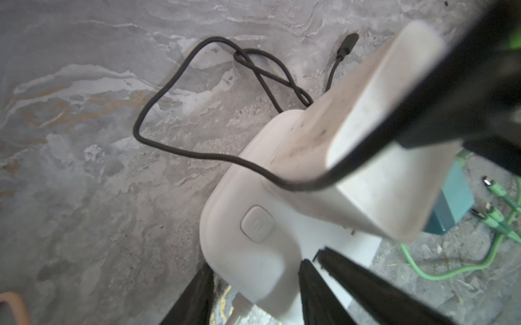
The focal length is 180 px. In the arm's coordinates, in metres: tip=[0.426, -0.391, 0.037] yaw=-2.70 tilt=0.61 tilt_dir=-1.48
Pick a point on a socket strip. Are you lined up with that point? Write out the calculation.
Socket strip: pixel (234, 261)
Spot straight below the gripper: (254, 271)
Error right in the image ≈ -0.011 m
Error up in the image ≈ 0.006 m
Image right, in the arm's axes = (cos(yaw), sin(yaw)) = (cos(-2.70), sin(-2.70)) = (-0.904, -0.427)
Image up, in the arm's axes = (-sin(yaw), cos(yaw)) = (0.427, -0.904)
Move = error right * image right + error up * image up = -0.011 * (-0.904, -0.427) + 0.006 * (0.427, -0.904) = (0.013, -0.001) m
Target = tip + move = (0.426, -0.391) + (0.013, -0.001) = (0.439, -0.392) m
Distance to move = sqrt(0.013^2 + (-0.001)^2) = 0.013 m
Lined up (within 0.02 m)? 0.013 < 0.02, so yes
